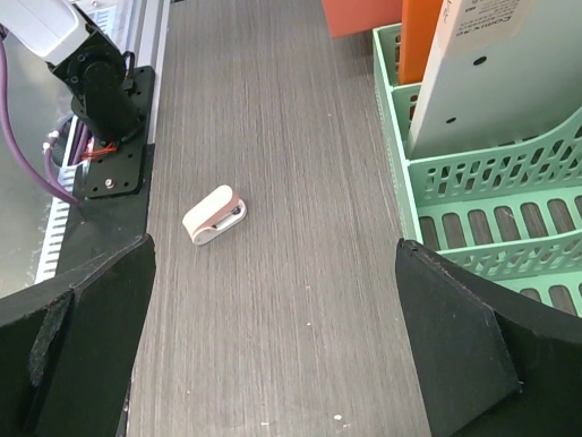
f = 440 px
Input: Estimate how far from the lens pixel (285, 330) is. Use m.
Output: 0.411 m.
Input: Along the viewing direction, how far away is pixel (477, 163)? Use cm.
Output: 37.6 cm.
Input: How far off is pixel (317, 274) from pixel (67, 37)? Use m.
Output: 0.330 m.
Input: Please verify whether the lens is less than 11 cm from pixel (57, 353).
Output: Yes.
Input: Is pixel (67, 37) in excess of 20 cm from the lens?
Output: Yes.
